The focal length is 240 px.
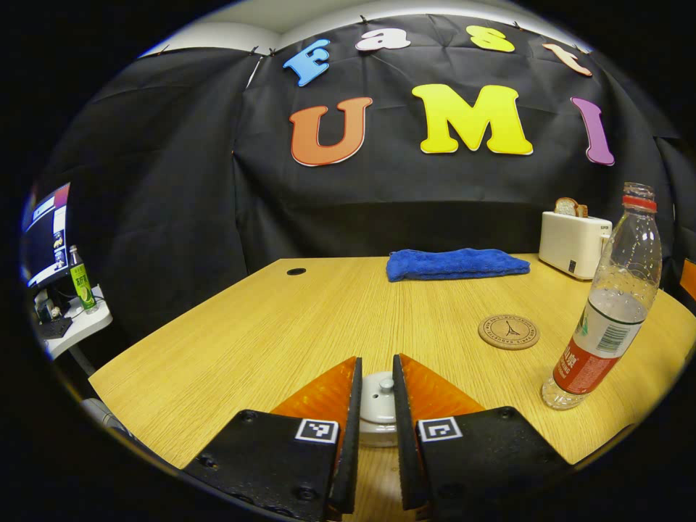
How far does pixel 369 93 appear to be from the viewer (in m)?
0.589

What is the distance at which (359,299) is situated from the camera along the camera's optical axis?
0.399m

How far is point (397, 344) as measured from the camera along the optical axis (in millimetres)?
255

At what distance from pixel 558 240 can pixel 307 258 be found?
768 millimetres

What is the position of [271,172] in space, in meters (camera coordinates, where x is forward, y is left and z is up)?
(0.750, 0.288, 0.360)

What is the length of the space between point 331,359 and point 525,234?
0.629 metres

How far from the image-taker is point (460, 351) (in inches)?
8.66

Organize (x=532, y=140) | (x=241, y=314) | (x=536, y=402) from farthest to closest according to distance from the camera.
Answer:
(x=532, y=140)
(x=241, y=314)
(x=536, y=402)

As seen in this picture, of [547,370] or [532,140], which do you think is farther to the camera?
[532,140]

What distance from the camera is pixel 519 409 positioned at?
4.49 inches

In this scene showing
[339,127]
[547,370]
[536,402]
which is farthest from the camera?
[339,127]

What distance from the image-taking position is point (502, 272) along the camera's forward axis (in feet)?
1.378

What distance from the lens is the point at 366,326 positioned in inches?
12.04

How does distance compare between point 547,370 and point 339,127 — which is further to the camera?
point 339,127

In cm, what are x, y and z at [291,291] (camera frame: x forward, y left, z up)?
(46.3, 11.9, -7.0)

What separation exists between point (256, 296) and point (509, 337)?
0.453 metres

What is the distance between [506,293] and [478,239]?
0.270 m

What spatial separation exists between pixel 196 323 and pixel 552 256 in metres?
0.797

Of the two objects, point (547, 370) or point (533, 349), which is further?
point (533, 349)

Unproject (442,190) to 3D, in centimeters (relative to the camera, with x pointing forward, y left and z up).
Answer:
(55.6, -25.0, 22.0)

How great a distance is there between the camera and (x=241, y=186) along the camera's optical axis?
0.803 metres

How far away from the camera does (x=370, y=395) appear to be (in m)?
0.110

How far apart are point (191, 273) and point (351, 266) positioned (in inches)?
22.72
